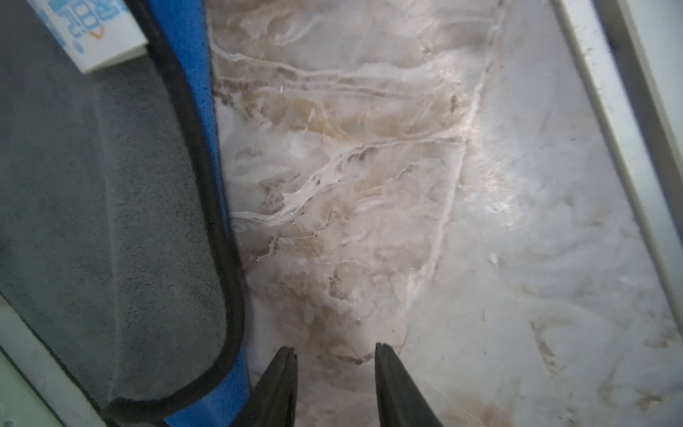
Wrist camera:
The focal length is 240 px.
**The blue cloth at pixel (179, 15) would end up on which side, left or right, if the picture were turned through 360°?**
left

**Swinging the camera to the right, is the blue cloth at pixel (179, 15) lost from view later or earlier than the middle of the current shot?**
earlier

